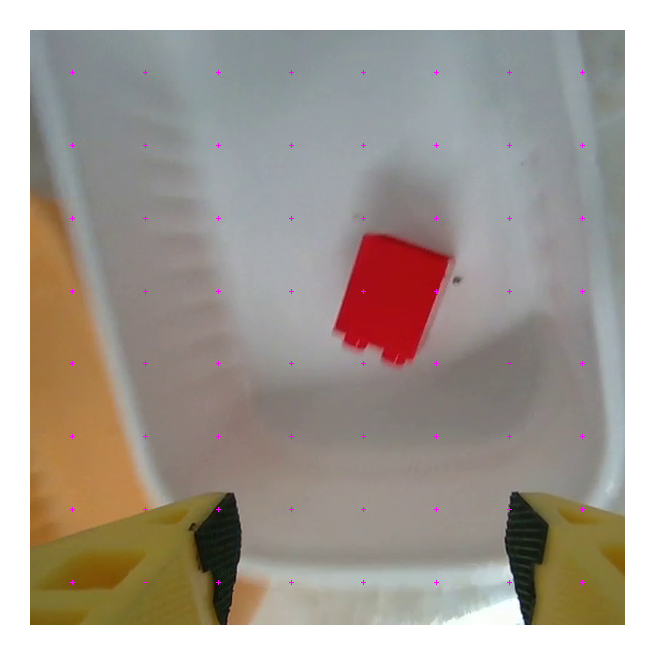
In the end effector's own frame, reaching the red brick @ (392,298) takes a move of one centimetre right, one centimetre up and nine centimetres forward.
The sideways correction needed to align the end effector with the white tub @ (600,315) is six centimetres right.
